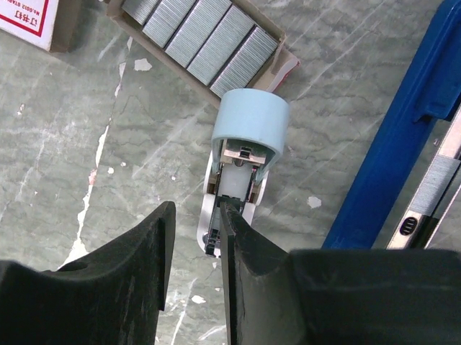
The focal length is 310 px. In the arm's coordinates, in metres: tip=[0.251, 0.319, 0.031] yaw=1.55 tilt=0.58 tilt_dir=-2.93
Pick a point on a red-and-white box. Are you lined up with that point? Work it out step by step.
Red-and-white box: at (30, 18)
Where the gripper would land: (199, 204)
Offset right in the picture: about -0.076 m
Offset up in the picture: about 0.086 m
Picture right, in the arm's axes = (cos(yaw), sin(yaw)) = (cos(1.55), sin(1.55)) = (0.021, 1.000)
Picture up, in the arm's axes = (-sin(yaw), cos(yaw)) = (-1.000, 0.021)
Move = offset right * picture right + offset up * picture up = -0.076 * (0.021, 1.000) + 0.086 * (-1.000, 0.021) = (-0.088, -0.074) m
Target = tip + move = (0.251, 0.319) + (-0.088, -0.074) = (0.163, 0.245) m
Length of the move = sqrt((-0.088)^2 + (-0.074)^2) = 0.115 m
Lined up (within 0.02 m)? 0.115 >= 0.02, so no
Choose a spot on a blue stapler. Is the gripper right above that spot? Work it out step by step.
Blue stapler: at (446, 114)
Where the gripper would land: (199, 204)
Offset right in the picture: about 0.097 m
Offset up in the picture: about 0.048 m
Picture right, in the arm's axes = (cos(yaw), sin(yaw)) = (cos(1.55), sin(1.55)) = (0.021, 1.000)
Picture up, in the arm's axes = (-sin(yaw), cos(yaw)) = (-1.000, 0.021)
Move = offset right * picture right + offset up * picture up = 0.097 * (0.021, 1.000) + 0.048 * (-1.000, 0.021) = (-0.046, 0.098) m
Target = tip + move = (0.251, 0.319) + (-0.046, 0.098) = (0.205, 0.417) m
Length of the move = sqrt((-0.046)^2 + 0.098^2) = 0.108 m
Lined up (within 0.02 m)? 0.108 >= 0.02, so no
